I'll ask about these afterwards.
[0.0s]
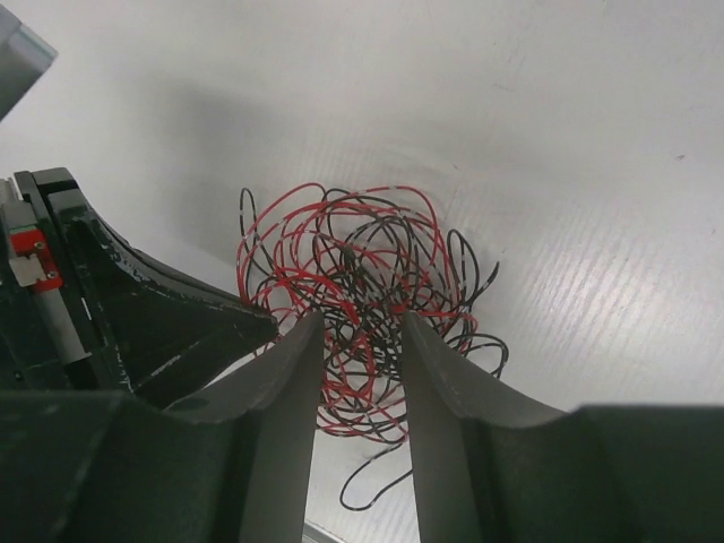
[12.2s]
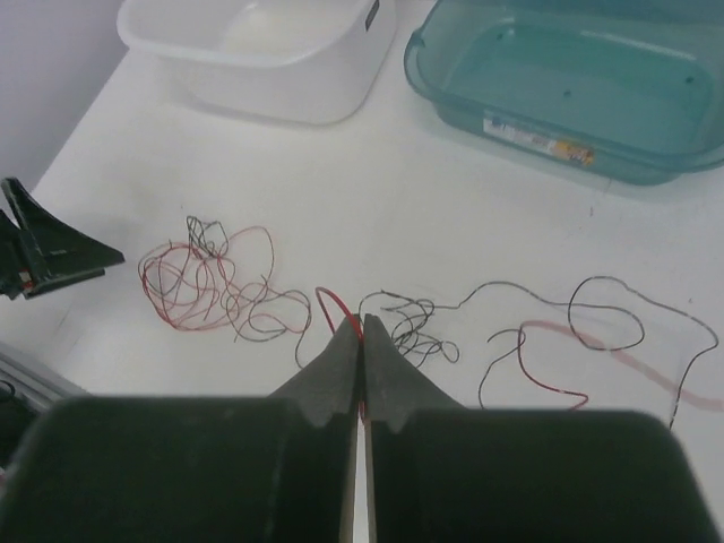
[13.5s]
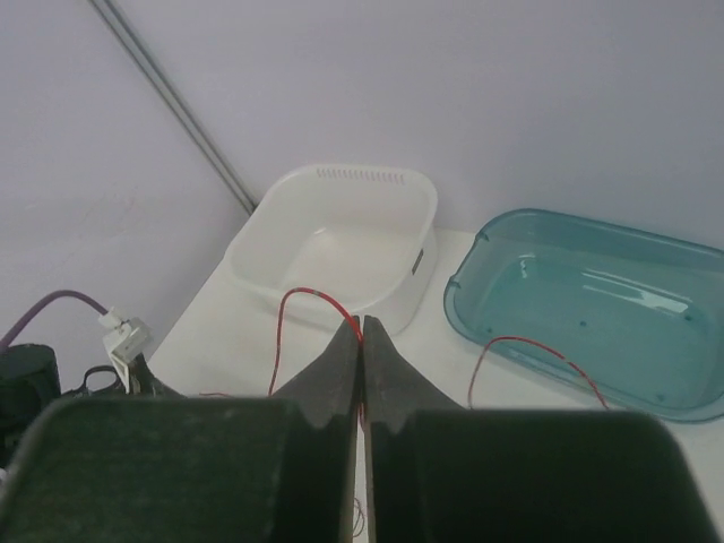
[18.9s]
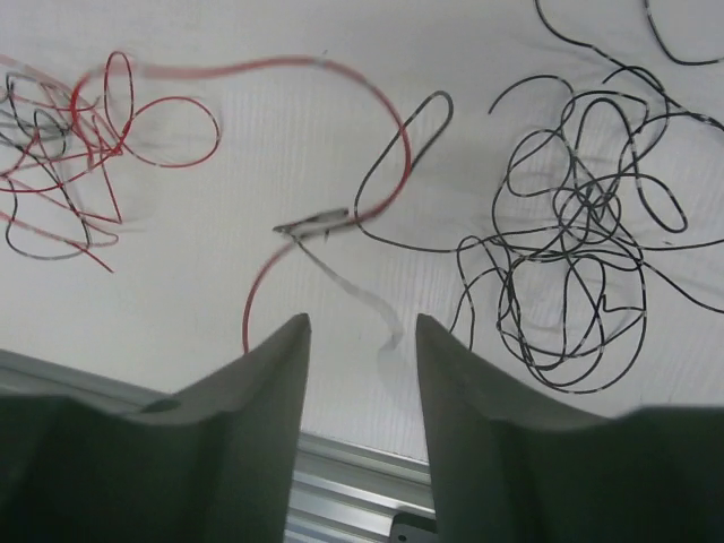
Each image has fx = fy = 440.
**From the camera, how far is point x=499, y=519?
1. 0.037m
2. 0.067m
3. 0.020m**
2

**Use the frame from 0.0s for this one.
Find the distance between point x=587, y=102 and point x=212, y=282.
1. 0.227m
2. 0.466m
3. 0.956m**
1

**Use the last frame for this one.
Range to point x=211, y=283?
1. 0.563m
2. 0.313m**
2

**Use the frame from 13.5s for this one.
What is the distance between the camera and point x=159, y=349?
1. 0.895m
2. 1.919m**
1

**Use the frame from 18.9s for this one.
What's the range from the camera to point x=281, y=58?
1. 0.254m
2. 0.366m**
1

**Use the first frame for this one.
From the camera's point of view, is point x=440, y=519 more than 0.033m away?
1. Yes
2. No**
1

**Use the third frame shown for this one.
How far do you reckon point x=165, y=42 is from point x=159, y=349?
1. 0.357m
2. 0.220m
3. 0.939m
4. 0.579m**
4

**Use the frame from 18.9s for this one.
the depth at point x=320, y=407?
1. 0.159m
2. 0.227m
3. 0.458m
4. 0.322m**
4

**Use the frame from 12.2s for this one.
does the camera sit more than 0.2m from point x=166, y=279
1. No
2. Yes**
2

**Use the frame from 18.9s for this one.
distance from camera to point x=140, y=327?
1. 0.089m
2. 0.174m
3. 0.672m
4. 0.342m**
4

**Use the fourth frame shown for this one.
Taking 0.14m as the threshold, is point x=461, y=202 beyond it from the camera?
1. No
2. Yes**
2

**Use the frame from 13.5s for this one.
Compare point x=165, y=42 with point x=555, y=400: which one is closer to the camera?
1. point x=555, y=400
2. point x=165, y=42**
1

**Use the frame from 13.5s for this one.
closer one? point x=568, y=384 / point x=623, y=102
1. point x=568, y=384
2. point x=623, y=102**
2

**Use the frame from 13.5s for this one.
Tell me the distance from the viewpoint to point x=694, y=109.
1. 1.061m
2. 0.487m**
2

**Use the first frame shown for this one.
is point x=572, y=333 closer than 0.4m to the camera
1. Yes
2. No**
1

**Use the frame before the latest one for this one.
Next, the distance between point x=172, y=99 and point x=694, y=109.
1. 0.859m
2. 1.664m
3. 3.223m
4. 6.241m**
1

